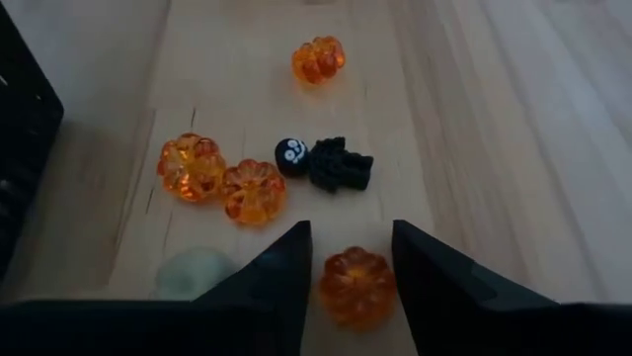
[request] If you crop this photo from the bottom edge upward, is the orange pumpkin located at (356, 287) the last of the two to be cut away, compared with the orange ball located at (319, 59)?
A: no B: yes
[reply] A
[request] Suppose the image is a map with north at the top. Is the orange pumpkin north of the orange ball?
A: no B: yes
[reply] A
